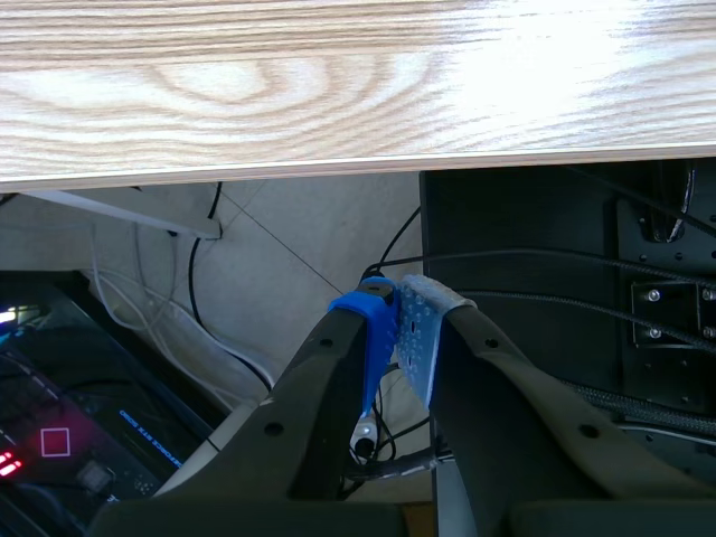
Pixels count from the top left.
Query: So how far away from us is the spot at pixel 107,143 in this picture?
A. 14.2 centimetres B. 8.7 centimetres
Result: A. 14.2 centimetres
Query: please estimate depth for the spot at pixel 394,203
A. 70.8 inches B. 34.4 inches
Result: B. 34.4 inches
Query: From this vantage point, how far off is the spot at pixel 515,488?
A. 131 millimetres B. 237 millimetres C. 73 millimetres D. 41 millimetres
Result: C. 73 millimetres
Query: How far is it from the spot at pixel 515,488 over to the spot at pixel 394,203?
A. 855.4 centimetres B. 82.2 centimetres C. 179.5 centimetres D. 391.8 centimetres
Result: B. 82.2 centimetres
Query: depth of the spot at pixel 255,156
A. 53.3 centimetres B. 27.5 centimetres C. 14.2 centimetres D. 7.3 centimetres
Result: C. 14.2 centimetres
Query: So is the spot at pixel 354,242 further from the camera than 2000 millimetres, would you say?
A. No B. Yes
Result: A. No
